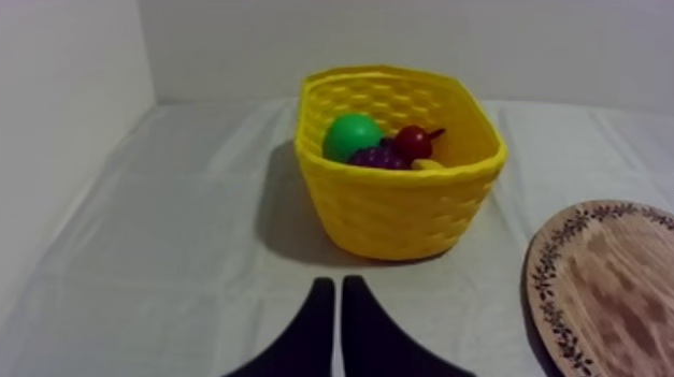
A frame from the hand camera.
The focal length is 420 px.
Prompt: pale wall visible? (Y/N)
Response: Y

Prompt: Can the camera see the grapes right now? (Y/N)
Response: Y

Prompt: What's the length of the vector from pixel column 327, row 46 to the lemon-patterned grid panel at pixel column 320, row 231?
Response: not in frame

